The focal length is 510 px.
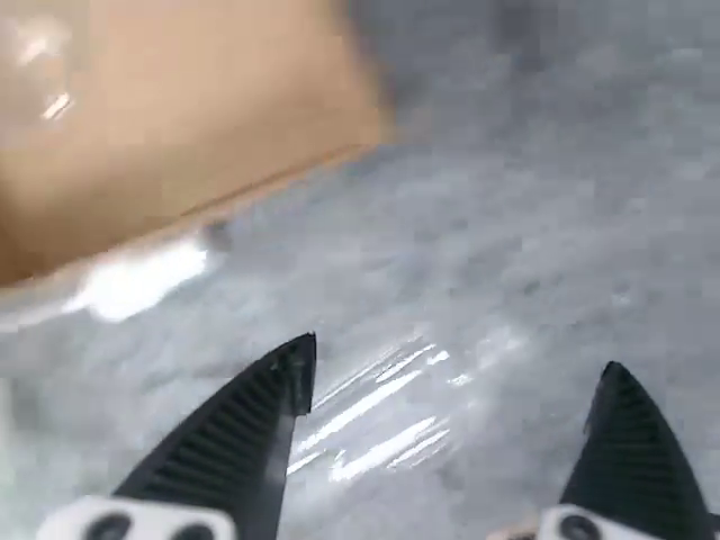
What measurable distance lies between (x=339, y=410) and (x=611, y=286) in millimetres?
108

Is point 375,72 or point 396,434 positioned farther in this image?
point 396,434

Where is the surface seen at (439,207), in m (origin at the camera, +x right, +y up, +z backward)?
(0.023, 0.021, -0.167)

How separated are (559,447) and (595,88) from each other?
0.126 meters

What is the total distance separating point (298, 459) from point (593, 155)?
155 millimetres

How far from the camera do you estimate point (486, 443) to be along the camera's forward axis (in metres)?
0.193

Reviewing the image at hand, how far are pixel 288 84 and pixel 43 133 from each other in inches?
3.51

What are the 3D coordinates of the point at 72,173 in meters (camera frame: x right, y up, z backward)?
(-0.105, 0.034, -0.179)

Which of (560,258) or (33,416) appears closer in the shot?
(560,258)

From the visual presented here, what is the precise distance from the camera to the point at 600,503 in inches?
3.26

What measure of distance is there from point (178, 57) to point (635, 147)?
0.145m

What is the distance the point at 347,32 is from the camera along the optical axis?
154 millimetres

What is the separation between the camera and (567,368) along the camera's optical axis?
0.180m

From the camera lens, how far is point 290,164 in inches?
6.61

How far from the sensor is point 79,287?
0.192 meters

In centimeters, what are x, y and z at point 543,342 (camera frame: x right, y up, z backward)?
(6.1, -2.5, -17.8)

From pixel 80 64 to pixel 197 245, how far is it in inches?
2.73

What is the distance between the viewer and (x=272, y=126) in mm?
165

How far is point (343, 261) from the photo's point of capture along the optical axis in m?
0.177

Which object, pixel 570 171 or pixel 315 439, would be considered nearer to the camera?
pixel 570 171

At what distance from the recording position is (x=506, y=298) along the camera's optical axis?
0.174 metres
